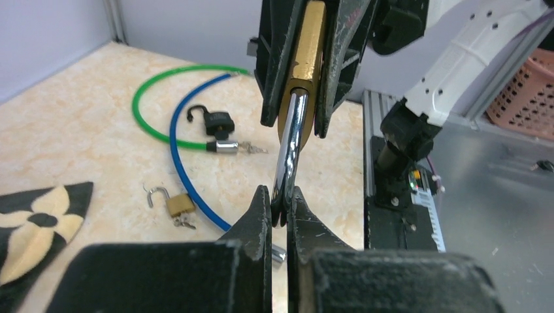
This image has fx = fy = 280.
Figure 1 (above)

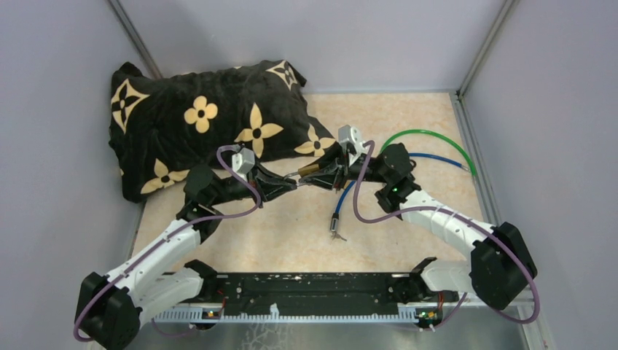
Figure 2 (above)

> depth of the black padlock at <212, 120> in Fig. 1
Roughly 55.7cm.
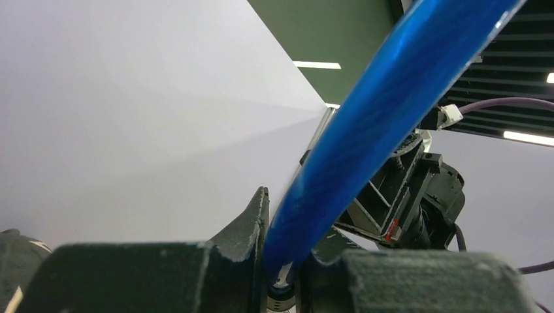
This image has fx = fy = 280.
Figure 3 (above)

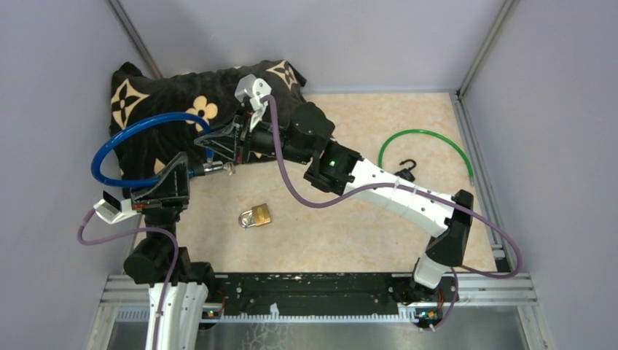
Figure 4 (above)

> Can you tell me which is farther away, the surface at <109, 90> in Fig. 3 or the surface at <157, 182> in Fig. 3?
The more distant is the surface at <157, 182> in Fig. 3.
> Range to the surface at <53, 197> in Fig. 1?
That's 40.1cm.
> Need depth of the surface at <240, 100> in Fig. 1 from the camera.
66.4cm.
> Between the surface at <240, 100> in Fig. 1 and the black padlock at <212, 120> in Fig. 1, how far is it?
The distance is about 12.9cm.
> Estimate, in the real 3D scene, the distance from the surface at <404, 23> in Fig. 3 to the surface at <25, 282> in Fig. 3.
That's roughly 56.0cm.
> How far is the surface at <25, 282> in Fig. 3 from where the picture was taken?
I'd estimate 39.8cm.
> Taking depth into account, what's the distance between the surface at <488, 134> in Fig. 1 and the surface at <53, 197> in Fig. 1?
About 94.5cm.
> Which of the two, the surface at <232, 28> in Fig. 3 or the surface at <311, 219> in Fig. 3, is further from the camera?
The surface at <232, 28> in Fig. 3.
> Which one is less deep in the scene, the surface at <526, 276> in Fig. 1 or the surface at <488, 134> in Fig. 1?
The surface at <526, 276> in Fig. 1.
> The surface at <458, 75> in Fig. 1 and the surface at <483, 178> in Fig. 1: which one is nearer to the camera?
That's the surface at <458, 75> in Fig. 1.
